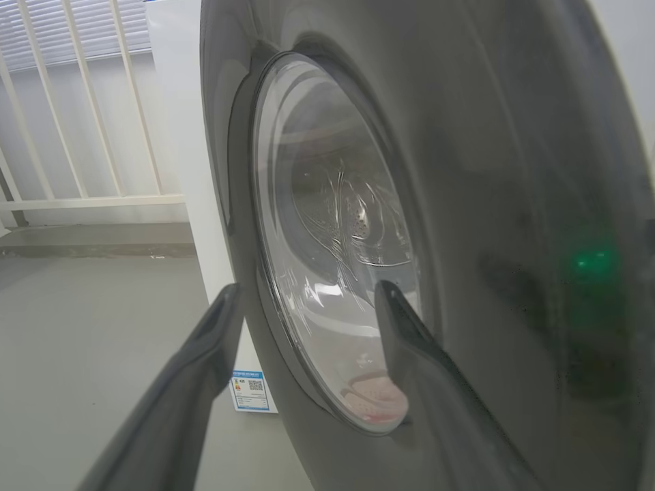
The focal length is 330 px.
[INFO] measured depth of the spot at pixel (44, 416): 0.72 m
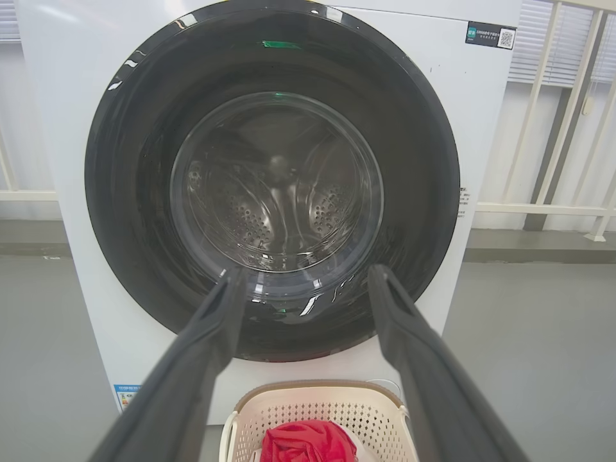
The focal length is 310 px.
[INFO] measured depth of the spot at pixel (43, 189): 1.38 m
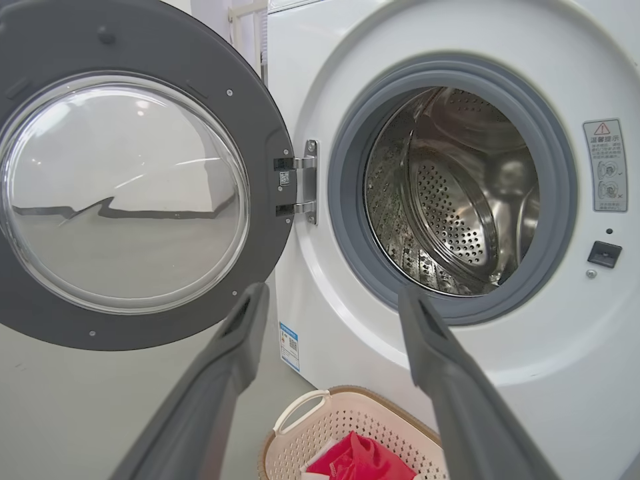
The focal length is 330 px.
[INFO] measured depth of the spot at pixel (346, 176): 0.55 m
